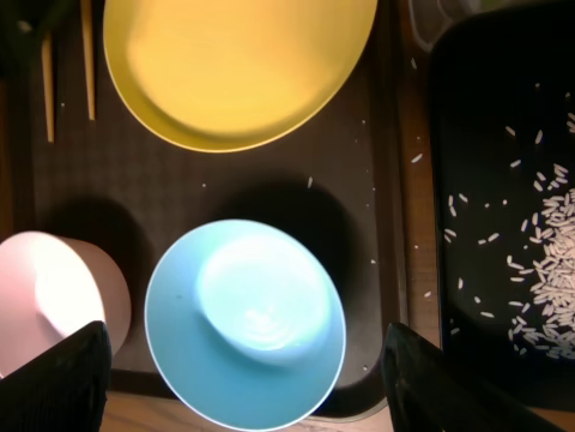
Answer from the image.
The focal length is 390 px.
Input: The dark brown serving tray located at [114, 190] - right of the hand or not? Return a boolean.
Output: false
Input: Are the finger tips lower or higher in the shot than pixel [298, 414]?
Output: The finger tips are higher in the shot.
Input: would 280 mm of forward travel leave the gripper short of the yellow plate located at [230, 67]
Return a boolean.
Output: false
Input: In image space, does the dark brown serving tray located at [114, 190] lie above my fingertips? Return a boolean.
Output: True.
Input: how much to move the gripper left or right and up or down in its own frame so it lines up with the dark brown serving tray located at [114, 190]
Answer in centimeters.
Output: Shift 10.0 cm left and 3.6 cm down.
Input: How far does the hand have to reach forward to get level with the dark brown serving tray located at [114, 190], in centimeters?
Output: About 20.8 cm.
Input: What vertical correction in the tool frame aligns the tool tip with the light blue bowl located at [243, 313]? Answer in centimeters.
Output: Move 10.0 cm down.
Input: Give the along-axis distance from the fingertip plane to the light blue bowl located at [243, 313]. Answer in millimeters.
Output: Looks like 141 mm.
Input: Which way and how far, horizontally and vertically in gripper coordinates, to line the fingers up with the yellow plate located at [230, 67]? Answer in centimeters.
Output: Go 0.9 cm left and 5.2 cm up.
